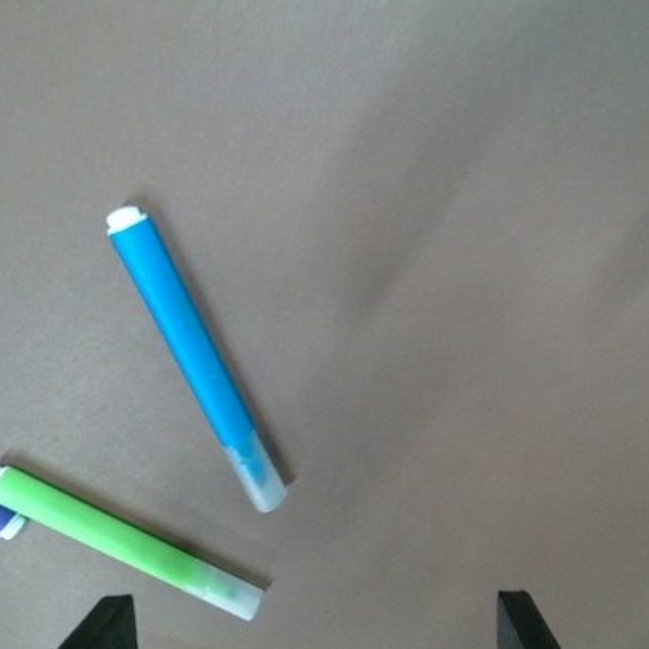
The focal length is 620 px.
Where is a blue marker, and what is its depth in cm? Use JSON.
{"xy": [137, 241], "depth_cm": 21.6}
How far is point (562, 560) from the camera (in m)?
0.291
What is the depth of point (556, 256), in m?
0.233
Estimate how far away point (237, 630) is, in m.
0.305
